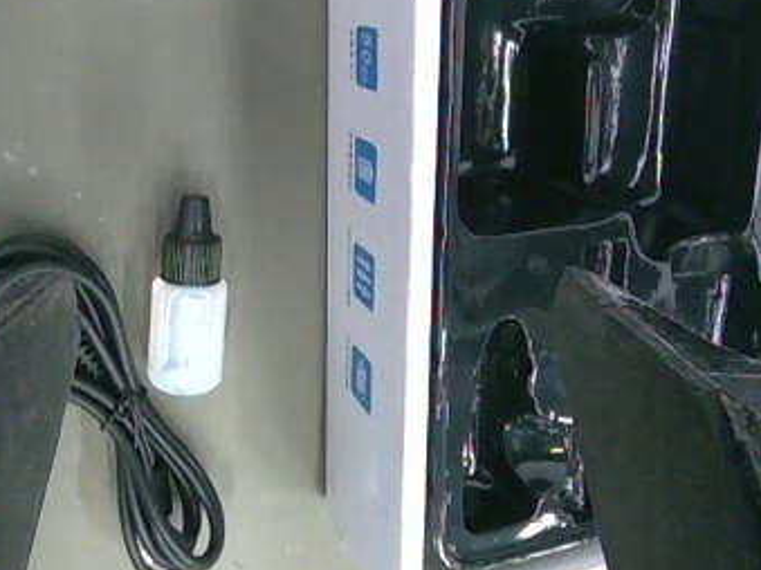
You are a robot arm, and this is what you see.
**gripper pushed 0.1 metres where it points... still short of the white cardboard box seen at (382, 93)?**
no

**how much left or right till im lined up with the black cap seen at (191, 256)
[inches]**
1.3 inches to the left

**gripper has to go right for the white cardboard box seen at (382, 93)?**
yes

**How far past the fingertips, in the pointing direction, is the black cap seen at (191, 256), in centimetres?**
5.4 centimetres

